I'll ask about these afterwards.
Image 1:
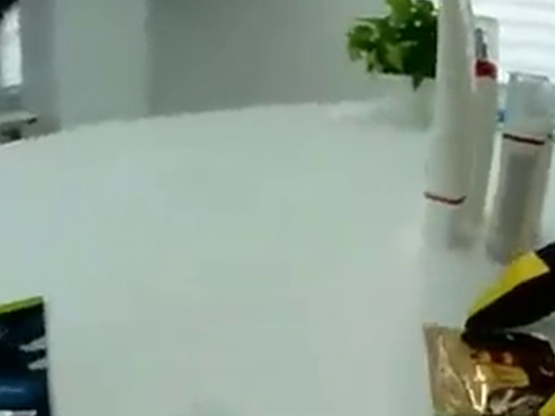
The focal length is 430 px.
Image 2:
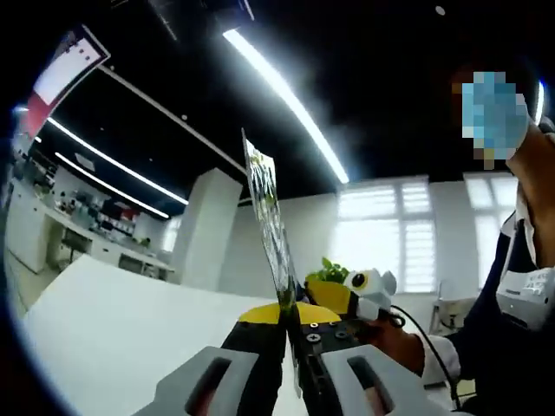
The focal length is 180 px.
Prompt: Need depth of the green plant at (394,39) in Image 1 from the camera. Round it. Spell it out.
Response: one hundred one centimetres

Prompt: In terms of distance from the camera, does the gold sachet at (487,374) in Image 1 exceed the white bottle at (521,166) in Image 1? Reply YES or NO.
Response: NO

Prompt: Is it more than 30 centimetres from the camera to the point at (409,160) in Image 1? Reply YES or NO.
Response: YES

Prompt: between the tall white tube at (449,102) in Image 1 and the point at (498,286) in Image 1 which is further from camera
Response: the tall white tube at (449,102) in Image 1

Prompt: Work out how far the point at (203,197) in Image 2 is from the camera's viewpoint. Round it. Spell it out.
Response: two hundred seventy-nine centimetres

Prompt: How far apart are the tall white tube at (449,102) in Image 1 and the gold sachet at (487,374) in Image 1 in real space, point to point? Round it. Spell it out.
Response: seventeen centimetres

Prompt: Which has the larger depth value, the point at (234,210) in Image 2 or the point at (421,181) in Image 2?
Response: the point at (234,210) in Image 2

